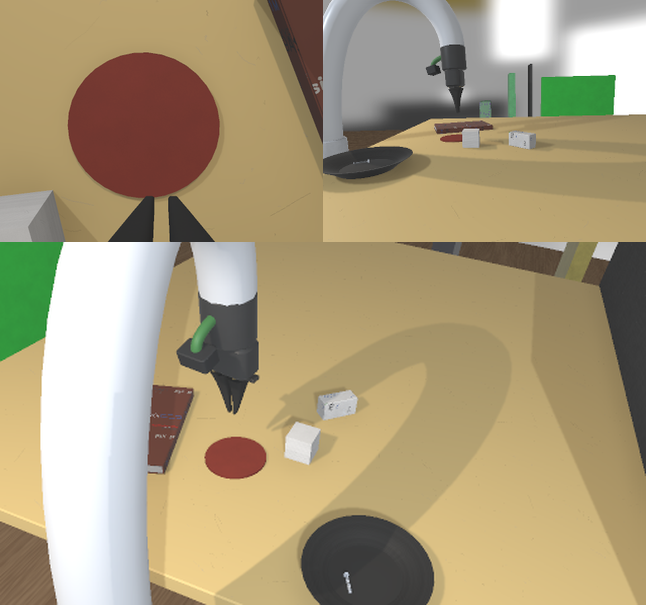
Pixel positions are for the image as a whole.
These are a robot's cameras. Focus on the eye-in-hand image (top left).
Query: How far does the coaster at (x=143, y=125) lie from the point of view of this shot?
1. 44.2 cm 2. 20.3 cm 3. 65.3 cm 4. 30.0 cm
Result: 2. 20.3 cm
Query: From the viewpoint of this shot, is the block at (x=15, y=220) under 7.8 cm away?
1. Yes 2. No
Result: 2. No
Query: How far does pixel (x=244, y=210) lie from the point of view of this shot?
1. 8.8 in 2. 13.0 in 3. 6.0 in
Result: 1. 8.8 in
